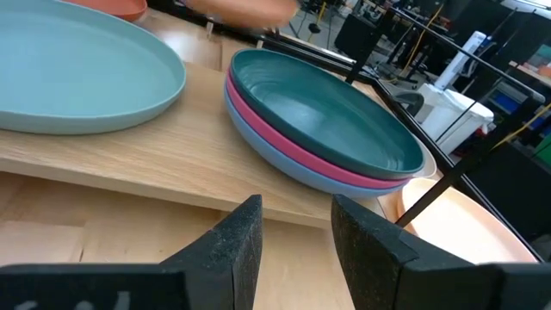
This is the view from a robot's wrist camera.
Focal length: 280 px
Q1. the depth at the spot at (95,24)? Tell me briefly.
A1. The camera is 0.289 meters from the spot at (95,24).

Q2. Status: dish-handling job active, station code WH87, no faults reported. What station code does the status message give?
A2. The station code is WH87.

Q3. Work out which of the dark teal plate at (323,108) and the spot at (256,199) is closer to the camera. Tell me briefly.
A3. That would be the spot at (256,199).

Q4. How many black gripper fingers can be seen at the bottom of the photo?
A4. Two fingers

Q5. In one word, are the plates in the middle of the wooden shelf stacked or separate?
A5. Stacked

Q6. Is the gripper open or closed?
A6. It is open

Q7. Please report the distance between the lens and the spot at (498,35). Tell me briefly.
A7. It's roughly 3.515 meters from the lens.

